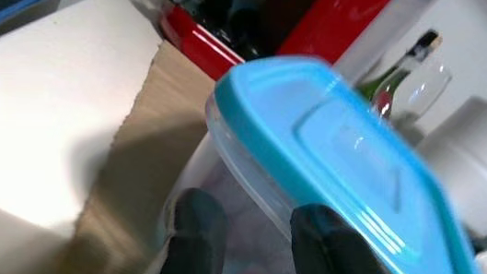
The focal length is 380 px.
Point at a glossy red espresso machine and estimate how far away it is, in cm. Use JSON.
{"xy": [362, 6], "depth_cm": 41.0}
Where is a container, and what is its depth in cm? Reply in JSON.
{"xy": [317, 126], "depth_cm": 18.6}
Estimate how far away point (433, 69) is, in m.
0.577
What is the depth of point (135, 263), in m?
0.155
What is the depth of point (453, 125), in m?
0.574
